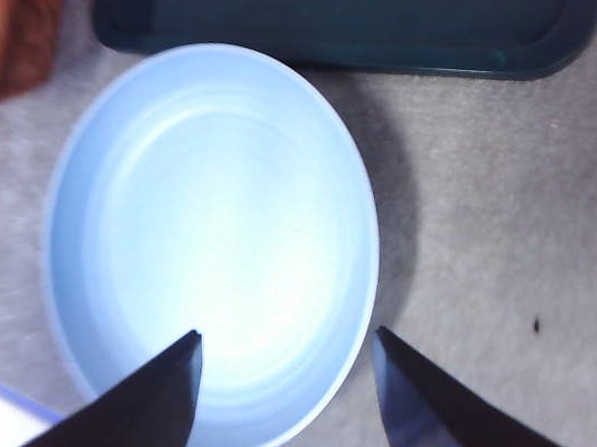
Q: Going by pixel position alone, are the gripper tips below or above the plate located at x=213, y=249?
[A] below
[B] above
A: [A] below
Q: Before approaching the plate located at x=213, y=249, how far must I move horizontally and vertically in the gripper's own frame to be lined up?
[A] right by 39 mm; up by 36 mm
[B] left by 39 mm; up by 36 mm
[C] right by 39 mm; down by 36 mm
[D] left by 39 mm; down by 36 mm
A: [D] left by 39 mm; down by 36 mm
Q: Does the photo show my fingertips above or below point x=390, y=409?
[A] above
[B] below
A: [A] above
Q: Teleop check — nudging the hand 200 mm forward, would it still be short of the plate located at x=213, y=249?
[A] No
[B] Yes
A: [A] No
